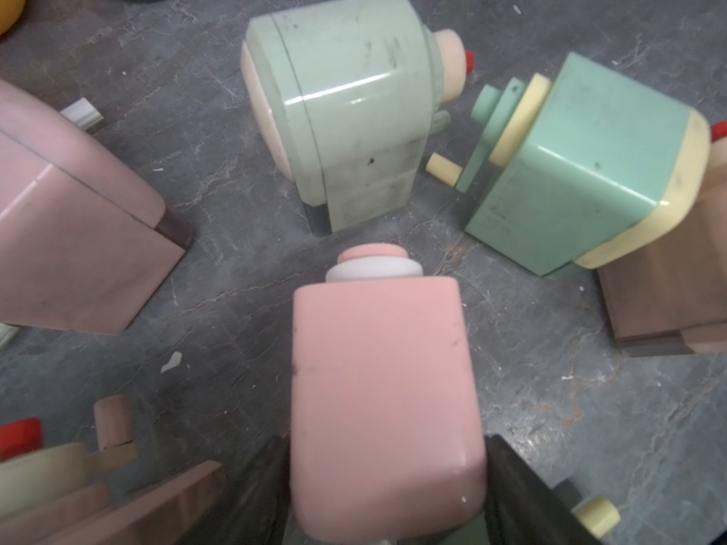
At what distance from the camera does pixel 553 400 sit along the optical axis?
15.5cm

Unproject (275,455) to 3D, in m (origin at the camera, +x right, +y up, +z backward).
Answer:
(-0.024, -0.047, -0.085)

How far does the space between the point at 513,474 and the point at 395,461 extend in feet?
0.097

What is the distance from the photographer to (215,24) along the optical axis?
0.711 feet

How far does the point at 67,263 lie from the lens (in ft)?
0.379

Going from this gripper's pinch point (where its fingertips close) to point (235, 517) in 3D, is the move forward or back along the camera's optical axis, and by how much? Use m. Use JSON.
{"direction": "back", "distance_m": 0.029}

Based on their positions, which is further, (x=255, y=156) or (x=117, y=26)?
(x=117, y=26)

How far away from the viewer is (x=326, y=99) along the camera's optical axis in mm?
100

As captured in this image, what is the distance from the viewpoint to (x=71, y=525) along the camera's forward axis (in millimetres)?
84

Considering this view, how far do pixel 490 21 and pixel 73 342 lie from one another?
325mm

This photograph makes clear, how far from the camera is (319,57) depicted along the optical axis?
9.9cm

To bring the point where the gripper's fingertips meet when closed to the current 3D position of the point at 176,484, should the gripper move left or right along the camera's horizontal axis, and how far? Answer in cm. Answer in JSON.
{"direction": "left", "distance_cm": 7.3}

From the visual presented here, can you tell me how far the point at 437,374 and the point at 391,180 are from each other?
3.57 inches

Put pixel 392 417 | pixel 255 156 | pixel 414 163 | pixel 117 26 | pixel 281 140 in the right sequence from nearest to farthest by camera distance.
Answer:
pixel 392 417 → pixel 281 140 → pixel 414 163 → pixel 255 156 → pixel 117 26

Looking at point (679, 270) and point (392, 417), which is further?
point (679, 270)

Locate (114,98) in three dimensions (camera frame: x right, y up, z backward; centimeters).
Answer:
(-15.3, 10.1, -20.0)

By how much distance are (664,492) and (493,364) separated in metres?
0.103

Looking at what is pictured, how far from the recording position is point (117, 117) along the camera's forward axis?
19.6 centimetres

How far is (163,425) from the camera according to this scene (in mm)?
152

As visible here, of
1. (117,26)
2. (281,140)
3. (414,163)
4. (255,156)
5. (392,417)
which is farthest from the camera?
(117,26)

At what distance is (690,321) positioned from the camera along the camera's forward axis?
11.9 cm

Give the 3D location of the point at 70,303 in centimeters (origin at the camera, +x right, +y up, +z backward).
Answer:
(-11.2, -1.1, -12.5)

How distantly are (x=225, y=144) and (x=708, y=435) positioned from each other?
31.4 cm

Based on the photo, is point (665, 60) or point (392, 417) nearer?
point (392, 417)

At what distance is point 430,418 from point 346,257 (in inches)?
2.13

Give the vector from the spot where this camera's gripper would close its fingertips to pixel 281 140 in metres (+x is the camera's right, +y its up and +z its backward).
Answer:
(-0.034, 0.093, -0.012)

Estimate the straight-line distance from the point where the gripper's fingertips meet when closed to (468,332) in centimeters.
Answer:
8.9
